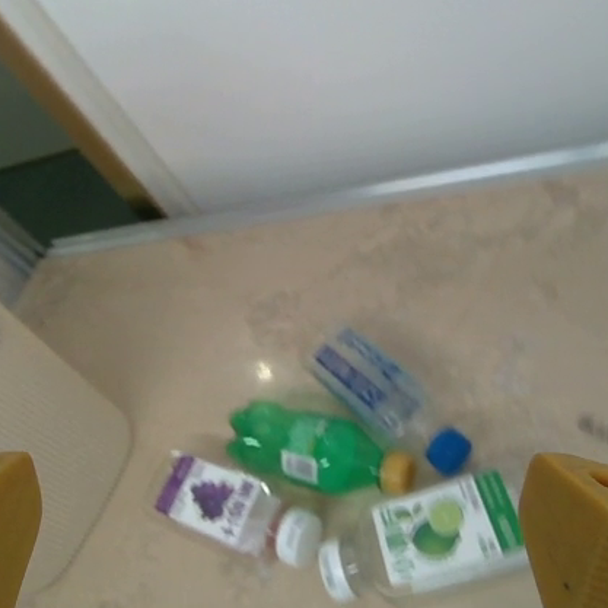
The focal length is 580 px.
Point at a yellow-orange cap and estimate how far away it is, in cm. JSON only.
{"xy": [397, 477], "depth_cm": 41.5}
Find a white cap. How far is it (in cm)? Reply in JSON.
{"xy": [299, 528], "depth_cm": 42.7}
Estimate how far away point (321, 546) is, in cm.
44.8
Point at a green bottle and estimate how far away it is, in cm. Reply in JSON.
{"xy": [318, 451], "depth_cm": 43.8}
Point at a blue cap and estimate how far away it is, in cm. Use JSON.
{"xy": [448, 451], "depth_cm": 41.2}
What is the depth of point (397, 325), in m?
0.55
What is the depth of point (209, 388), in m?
0.61
